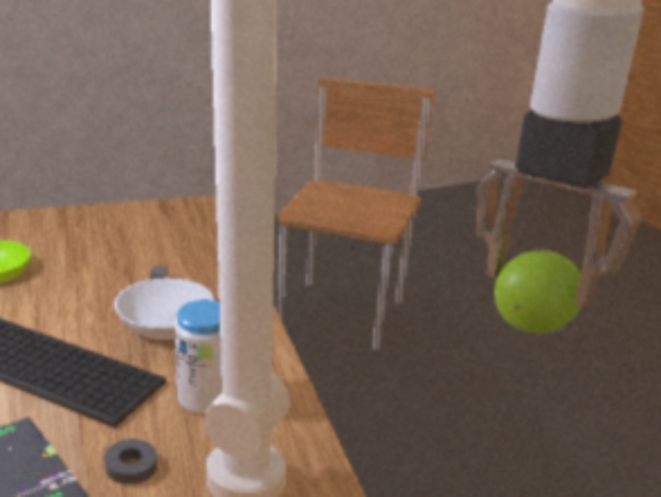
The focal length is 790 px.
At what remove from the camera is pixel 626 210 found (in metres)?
0.68

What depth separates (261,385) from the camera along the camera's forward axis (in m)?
0.90

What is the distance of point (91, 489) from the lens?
956 millimetres

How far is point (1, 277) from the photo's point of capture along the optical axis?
1.38 meters

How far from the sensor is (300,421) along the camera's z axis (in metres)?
1.12

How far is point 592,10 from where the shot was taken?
2.061 feet

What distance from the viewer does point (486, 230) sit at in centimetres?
76.1

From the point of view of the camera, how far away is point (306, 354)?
2915 millimetres
